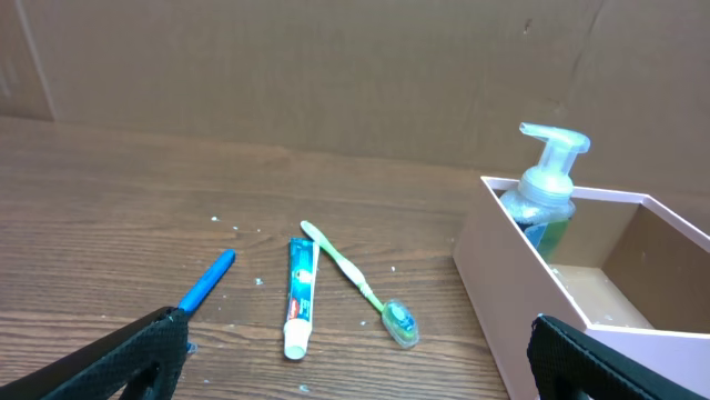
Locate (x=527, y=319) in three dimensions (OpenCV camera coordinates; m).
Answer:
(0.124, 0.086, 0.260)

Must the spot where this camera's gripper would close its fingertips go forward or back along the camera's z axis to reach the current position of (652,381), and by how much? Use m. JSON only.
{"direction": "back", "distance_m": 0.034}

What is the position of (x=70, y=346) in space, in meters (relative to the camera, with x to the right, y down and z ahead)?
(-0.207, 0.104, 0.257)

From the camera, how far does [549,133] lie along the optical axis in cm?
29.5

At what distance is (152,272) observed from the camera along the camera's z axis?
329 millimetres

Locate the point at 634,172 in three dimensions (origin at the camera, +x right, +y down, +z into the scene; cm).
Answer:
(51.9, -5.3, 66.8)

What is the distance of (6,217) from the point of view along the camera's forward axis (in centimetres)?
36.7

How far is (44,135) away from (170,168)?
220mm

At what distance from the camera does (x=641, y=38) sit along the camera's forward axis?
544mm

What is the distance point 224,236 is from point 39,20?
0.435m

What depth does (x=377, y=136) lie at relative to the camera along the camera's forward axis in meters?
0.611

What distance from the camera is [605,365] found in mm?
68

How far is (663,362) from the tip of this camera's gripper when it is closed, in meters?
0.229

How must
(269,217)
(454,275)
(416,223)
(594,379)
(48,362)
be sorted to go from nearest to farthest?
(594,379), (48,362), (454,275), (269,217), (416,223)

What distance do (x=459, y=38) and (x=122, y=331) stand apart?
57.0 cm

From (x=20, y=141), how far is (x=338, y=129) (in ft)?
1.505

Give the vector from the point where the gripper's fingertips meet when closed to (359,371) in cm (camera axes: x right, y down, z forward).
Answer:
(0.3, 9.5, 17.7)

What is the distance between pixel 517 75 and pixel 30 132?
0.750m

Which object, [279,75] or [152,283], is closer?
[152,283]

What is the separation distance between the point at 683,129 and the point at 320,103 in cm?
63.5

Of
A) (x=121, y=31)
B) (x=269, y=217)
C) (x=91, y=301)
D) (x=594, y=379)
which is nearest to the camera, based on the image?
(x=594, y=379)

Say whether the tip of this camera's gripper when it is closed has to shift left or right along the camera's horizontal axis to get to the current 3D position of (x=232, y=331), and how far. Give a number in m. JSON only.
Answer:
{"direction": "left", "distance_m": 0.098}

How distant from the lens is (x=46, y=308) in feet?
0.921

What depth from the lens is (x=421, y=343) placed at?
0.302m

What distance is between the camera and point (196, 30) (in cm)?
51.5

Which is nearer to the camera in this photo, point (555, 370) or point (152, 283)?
point (555, 370)

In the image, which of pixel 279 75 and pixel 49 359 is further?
pixel 279 75
